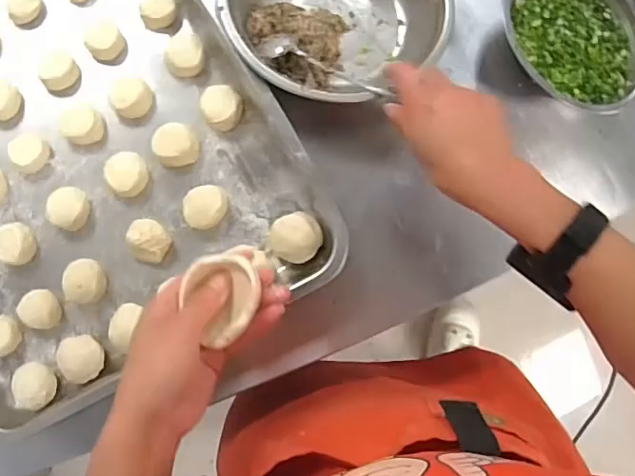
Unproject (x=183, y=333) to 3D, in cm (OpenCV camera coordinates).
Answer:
(-8.5, 6.1, 36.7)

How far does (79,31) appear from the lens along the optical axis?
0.549 meters

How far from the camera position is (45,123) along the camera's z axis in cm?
53.8

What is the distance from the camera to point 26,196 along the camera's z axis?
1.740 ft

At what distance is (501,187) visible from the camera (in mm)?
386

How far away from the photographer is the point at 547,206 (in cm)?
37.8

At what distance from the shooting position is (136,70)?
21.72 inches

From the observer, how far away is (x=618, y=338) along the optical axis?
0.347 meters

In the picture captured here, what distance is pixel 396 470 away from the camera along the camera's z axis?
318 millimetres

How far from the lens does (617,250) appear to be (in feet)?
1.144
